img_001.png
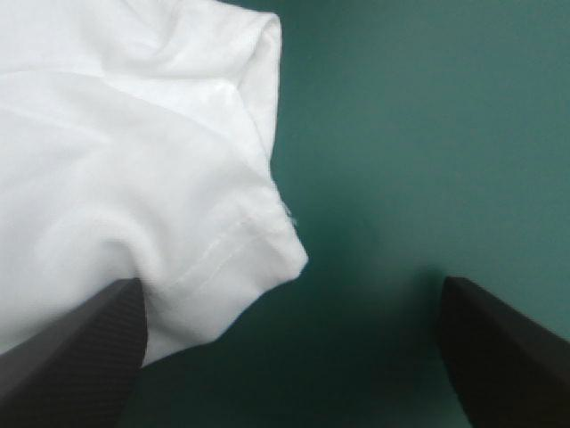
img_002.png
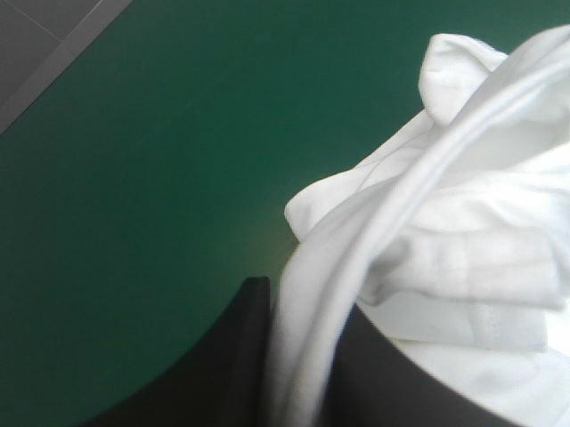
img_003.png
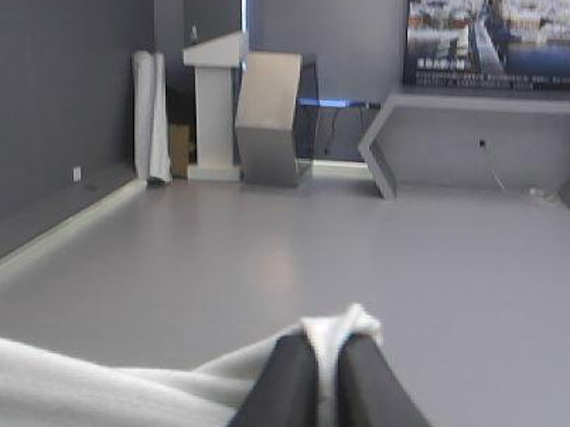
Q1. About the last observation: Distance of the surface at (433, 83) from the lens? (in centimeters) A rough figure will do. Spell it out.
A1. Two hundred seventy-one centimetres.

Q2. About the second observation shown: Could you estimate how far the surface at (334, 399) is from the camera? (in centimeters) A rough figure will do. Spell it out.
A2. Eight centimetres.

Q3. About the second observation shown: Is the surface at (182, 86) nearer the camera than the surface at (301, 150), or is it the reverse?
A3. The surface at (301, 150).

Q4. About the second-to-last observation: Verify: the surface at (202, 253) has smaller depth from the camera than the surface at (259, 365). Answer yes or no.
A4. No.

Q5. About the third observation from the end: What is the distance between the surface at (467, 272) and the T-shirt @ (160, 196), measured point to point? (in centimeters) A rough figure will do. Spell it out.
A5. Nine centimetres.

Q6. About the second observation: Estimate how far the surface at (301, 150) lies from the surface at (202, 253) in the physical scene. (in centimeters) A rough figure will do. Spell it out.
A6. Ten centimetres.

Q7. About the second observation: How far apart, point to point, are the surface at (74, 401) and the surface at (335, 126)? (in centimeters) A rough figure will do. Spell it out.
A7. Twenty-seven centimetres.

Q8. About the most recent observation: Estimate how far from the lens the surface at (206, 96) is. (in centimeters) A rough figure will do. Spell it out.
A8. Two hundred sixty-eight centimetres.

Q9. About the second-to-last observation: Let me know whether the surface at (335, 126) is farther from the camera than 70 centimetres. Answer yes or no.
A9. No.

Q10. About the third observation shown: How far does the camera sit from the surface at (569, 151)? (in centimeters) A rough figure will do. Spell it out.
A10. Two hundred sixty-six centimetres.

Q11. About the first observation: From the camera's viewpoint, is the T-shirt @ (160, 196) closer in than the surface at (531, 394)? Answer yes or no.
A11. No.

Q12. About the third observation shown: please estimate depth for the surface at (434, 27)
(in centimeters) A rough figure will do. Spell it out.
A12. Two hundred sixty-five centimetres.

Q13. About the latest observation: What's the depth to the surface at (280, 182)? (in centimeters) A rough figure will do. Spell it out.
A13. Two hundred sixty-eight centimetres.

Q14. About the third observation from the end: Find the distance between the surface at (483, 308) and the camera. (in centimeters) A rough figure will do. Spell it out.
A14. Ten centimetres.

